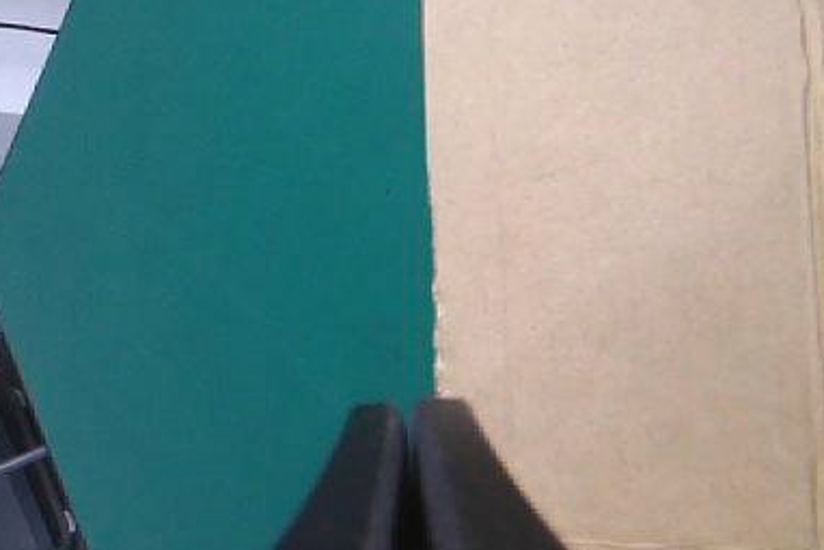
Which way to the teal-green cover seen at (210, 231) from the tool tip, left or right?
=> Left.
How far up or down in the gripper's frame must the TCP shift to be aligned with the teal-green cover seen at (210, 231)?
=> Down 10.0 centimeters.
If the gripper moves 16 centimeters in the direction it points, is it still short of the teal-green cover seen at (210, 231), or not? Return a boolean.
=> True
